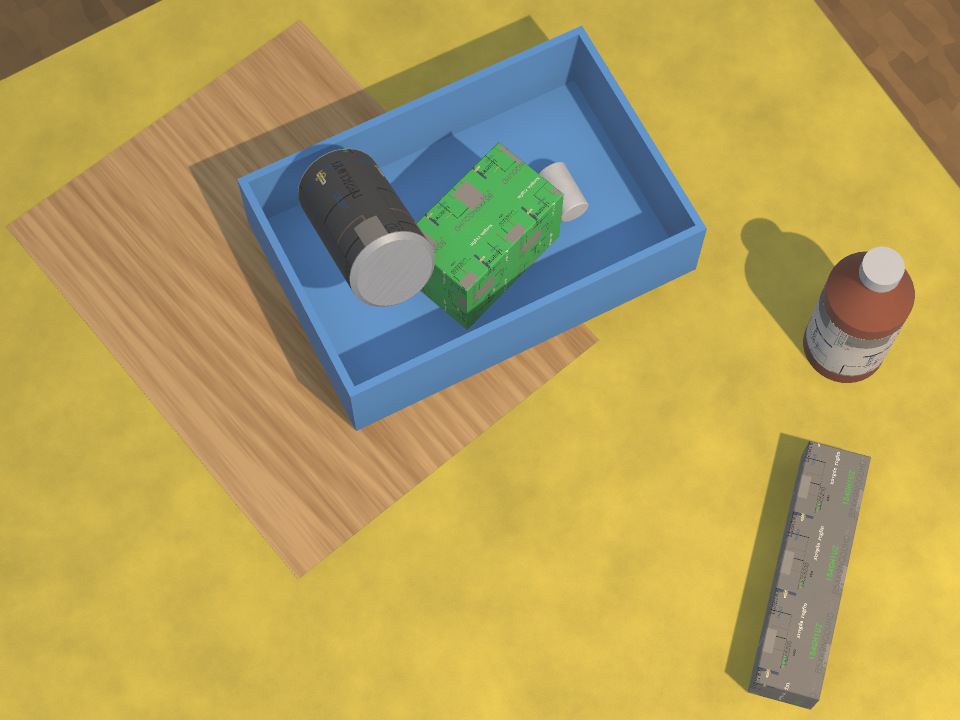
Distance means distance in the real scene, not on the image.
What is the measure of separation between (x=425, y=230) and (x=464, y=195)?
4.2 cm

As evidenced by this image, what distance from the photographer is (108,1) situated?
2.539 metres

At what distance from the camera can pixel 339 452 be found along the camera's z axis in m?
1.430

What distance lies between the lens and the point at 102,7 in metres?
2.536

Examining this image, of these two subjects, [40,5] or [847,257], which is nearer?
[847,257]

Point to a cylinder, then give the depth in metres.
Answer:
(568, 188), 1.482 metres

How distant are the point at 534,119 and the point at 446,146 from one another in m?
0.076

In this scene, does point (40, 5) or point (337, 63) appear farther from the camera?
point (40, 5)

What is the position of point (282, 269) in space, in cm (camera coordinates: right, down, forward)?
(-14.9, -6.8, 141.4)

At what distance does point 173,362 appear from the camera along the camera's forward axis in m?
1.456

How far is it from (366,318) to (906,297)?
0.414 metres

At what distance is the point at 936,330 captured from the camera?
147.0cm

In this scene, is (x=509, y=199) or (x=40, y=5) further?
(x=40, y=5)

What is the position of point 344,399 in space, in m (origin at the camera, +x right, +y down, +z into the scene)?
(-0.102, 0.030, 1.413)

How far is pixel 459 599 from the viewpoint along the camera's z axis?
1.389m

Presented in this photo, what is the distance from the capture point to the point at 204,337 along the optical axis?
57.63 inches

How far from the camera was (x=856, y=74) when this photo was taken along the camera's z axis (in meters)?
1.554

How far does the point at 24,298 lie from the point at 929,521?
0.723m
